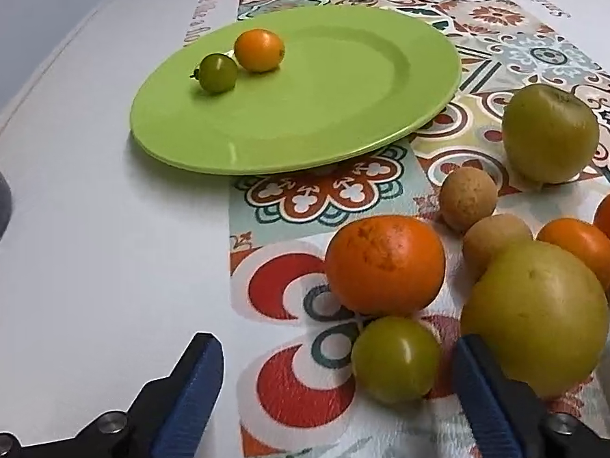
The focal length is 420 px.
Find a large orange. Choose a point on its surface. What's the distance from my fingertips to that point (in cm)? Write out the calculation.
Where the fingertips would meet: at (336, 342), depth ≈ 13.1 cm
Large orange: at (385, 263), depth ≈ 13.0 cm
Ahead = object depth − fingertip depth = 13.0 − 13.1 = -0.1 cm
Right of the fingertips ≈ 1.5 cm
Down from the fingertips ≈ -2.5 cm
Distance = √(ahead² + right² + down²) = √((-0.1)² + 1.5² + (-2.5)²) = 2.9 cm
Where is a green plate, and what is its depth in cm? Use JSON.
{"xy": [362, 74], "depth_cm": 26.7}
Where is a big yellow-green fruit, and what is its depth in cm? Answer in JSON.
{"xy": [537, 306], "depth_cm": 10.6}
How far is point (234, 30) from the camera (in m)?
0.318
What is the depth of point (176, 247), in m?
0.192
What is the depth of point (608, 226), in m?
0.141
